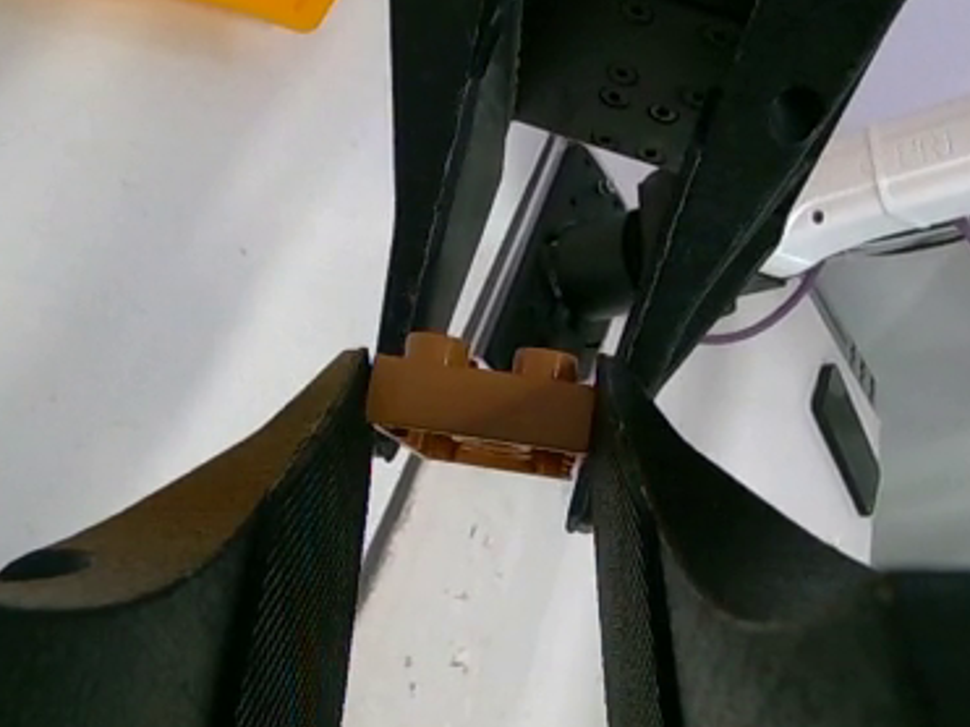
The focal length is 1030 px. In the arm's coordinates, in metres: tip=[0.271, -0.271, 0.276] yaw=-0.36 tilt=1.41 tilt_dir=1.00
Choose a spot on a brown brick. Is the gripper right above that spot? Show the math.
Brown brick: pixel (479, 409)
Where the gripper would land: (481, 371)
Error right in the picture ≈ -0.007 m
Error up in the picture ≈ -0.008 m
Picture right, in the arm's axes = (cos(yaw), sin(yaw)) = (cos(-0.36), sin(-0.36)) = (0.936, -0.352)
Picture up, in the arm's axes = (-sin(yaw), cos(yaw)) = (0.352, 0.936)
Move = error right × picture right + error up × picture up = -0.007 × (0.936, -0.352) + (-0.008) × (0.352, 0.936) = (-0.009, -0.005) m
Goal = tip + move = (0.271, -0.271) + (-0.009, -0.005) = (0.262, -0.276) m
Distance to move = √((-0.009)² + (-0.005)²) = 0.010 m
Lined up (within 0.02 m)? 0.010 < 0.02, so yes
